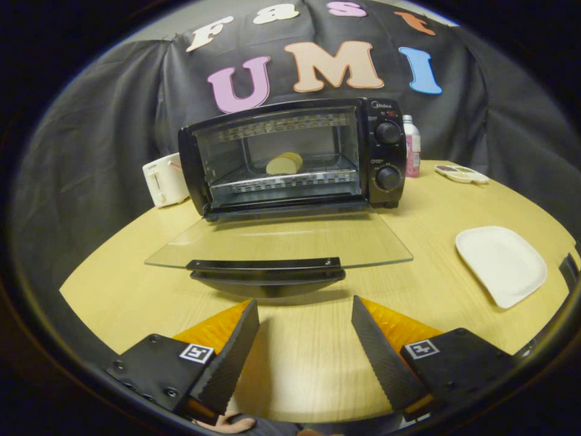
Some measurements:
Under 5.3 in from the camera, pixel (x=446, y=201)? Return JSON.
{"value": false}
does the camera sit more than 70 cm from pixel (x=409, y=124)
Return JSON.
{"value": false}
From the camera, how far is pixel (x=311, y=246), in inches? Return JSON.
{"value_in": 10.1}
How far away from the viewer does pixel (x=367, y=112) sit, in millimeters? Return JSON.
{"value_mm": 219}
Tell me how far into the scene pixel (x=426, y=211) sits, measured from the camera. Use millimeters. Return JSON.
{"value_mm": 287}
